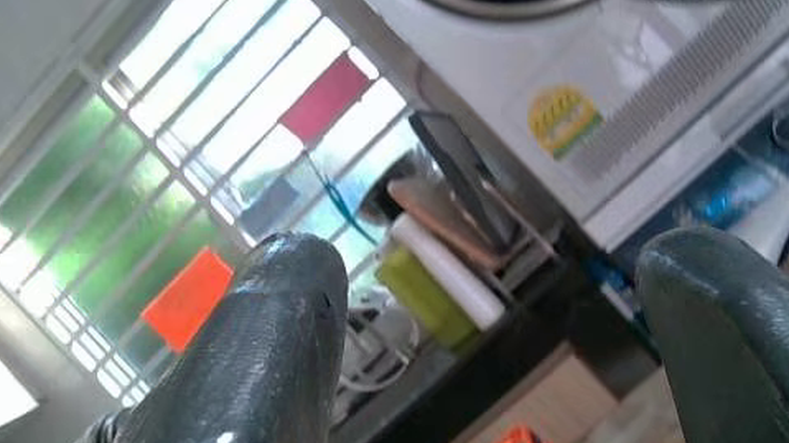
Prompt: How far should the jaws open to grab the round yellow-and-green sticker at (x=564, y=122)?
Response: About 8.7 cm across.

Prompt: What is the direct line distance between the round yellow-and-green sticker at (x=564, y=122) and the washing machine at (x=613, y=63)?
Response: It comes to 9.7 cm.

